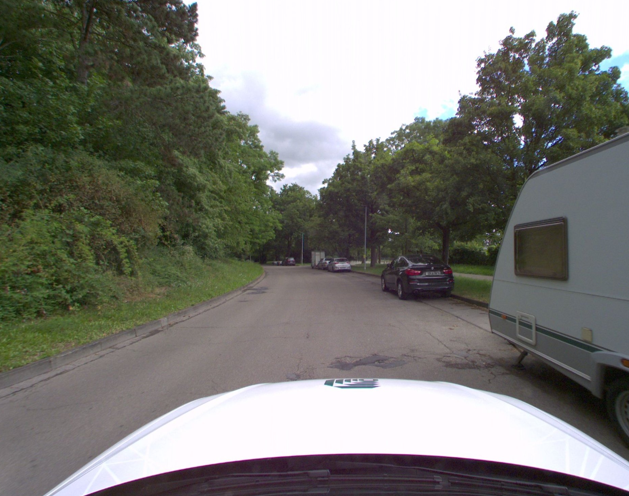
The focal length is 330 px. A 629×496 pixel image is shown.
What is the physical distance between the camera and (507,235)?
13.4 feet

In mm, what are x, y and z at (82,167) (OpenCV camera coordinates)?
(-5459, -1895, 8521)

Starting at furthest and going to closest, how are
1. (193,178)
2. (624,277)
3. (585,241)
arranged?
(193,178)
(585,241)
(624,277)

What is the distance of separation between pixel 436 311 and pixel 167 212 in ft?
27.1

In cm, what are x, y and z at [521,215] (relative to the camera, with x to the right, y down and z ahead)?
(253, -39, 376)

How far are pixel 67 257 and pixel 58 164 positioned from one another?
92.3 inches

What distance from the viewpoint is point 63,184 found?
7.96 metres

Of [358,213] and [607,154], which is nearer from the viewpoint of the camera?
[607,154]

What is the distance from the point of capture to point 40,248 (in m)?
7.02

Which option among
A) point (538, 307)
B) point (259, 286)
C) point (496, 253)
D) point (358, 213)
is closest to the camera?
point (538, 307)

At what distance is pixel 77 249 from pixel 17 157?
8.32 ft

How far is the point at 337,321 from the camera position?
773 centimetres

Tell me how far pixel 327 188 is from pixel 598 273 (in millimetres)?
30032

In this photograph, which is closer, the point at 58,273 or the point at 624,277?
the point at 624,277

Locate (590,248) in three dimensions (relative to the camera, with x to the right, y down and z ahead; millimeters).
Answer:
(2449, 3, 2669)

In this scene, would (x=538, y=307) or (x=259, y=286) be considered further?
(x=259, y=286)

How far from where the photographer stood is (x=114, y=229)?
7968mm

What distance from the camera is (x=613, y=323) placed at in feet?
7.94

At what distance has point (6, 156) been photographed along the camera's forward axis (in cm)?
904

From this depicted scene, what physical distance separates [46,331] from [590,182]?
7843mm

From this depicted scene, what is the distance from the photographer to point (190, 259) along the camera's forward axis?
52.3 feet

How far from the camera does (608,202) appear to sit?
2.48 metres

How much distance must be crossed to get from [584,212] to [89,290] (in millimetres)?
8811
